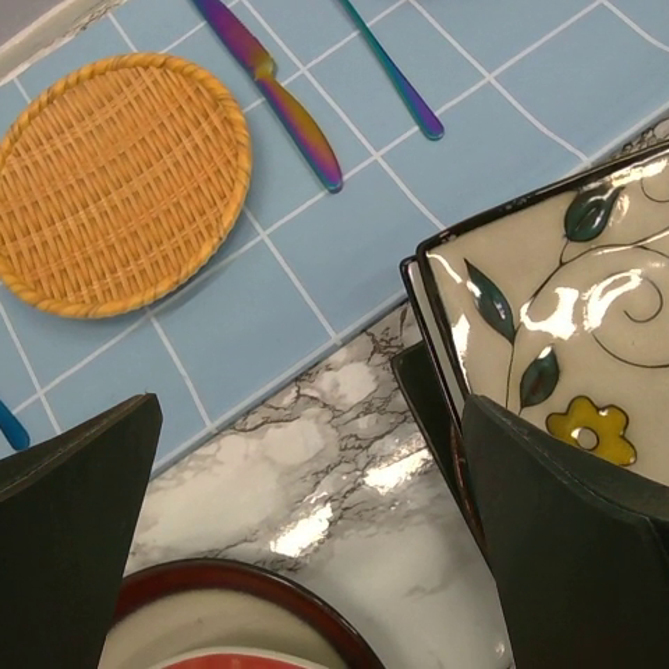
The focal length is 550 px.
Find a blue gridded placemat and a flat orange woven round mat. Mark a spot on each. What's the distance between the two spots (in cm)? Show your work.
Blue gridded placemat: pixel (301, 265), depth ≈ 31.4 cm
Flat orange woven round mat: pixel (113, 181), depth ≈ 34.4 cm
Gap across the image ≈ 13.4 cm
Depth gap = 34.4 − 31.4 = 3.0 cm
Total distance = √(gap across the image² + depth gap²) = √(13.4² + 3.0²) = 13.7 cm
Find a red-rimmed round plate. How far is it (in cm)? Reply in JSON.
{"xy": [233, 619], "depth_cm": 26.5}
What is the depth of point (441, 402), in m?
0.259
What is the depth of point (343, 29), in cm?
35.1
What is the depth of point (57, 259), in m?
0.330
